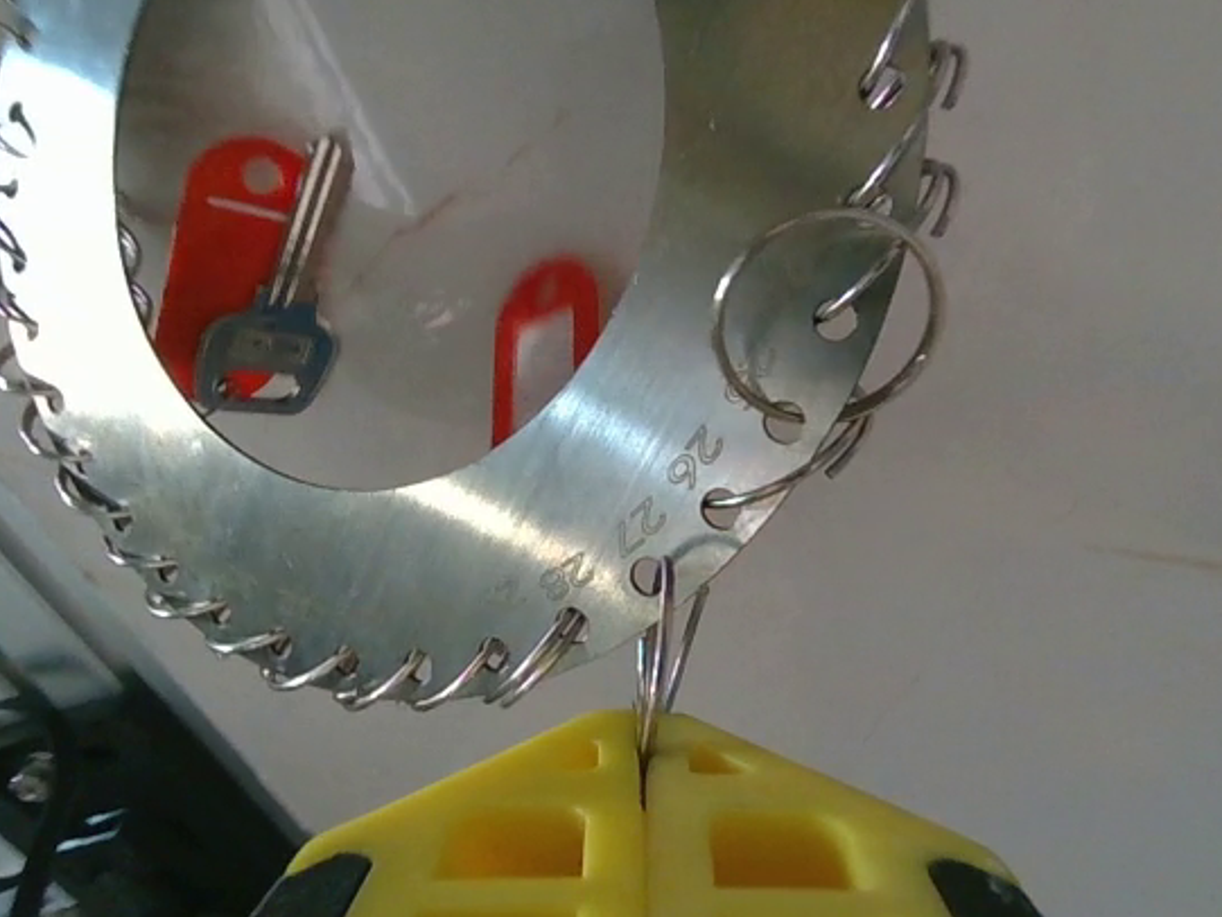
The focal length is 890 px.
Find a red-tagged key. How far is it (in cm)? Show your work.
Location: (240, 195)
Endpoints: (173, 253), (268, 280)
Size in the image = sqrt((268 - 173)**2 + (280 - 253)**2) = 99 px
Real size ~ 1.6 cm
Distance = focal length * real size / size in the image = 890 * 1.6 / 99 = 14.4 cm
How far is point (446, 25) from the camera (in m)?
0.14
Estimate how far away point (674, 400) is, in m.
0.09
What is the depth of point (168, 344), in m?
0.14
